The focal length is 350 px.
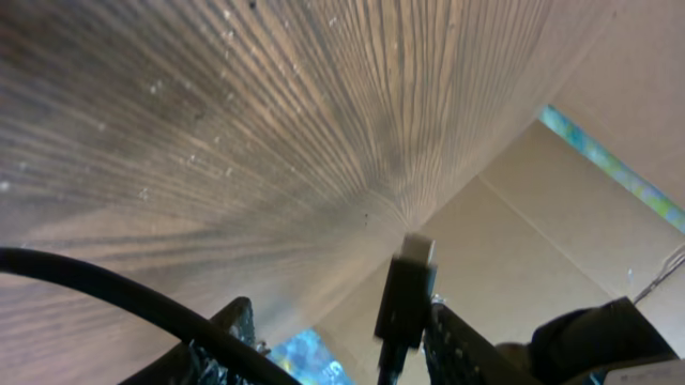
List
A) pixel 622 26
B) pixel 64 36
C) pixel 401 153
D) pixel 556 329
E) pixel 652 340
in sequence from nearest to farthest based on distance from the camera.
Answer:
pixel 64 36
pixel 652 340
pixel 556 329
pixel 401 153
pixel 622 26

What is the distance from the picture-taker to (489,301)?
854 mm

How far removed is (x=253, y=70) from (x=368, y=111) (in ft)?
0.295

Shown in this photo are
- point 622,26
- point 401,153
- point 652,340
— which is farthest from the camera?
point 622,26

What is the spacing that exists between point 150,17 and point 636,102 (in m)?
0.800

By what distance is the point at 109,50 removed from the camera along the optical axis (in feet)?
0.252

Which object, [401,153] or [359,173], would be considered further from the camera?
[401,153]

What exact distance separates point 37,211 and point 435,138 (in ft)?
0.968

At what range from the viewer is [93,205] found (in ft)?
0.349

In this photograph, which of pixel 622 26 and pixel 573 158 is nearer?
pixel 622 26

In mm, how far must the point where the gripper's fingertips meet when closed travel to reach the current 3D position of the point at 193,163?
74

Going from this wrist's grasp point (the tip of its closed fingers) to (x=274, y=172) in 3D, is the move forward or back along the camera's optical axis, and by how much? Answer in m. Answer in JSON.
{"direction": "forward", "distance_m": 0.073}

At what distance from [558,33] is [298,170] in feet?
1.102

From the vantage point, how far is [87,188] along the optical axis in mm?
100

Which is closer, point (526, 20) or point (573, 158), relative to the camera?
point (526, 20)

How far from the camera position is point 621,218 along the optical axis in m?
0.818

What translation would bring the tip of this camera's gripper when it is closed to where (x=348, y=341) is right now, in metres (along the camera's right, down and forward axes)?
(0.013, 0.339, 0.775)

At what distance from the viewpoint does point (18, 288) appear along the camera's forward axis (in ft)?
0.363

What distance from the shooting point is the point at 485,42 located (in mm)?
230

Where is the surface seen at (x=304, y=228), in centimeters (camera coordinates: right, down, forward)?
(-2.9, 2.6, 26.1)

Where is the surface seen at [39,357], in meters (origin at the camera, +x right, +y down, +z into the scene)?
(-0.130, 0.070, 0.147)

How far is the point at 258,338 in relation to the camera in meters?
0.474

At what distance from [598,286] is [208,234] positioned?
94.7 centimetres

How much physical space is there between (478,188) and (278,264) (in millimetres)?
746

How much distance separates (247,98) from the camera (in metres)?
0.118

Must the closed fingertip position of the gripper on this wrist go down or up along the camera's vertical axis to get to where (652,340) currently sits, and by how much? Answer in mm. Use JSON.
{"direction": "down", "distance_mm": 51}

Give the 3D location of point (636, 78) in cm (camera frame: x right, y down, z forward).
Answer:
(49.8, -19.5, 58.6)
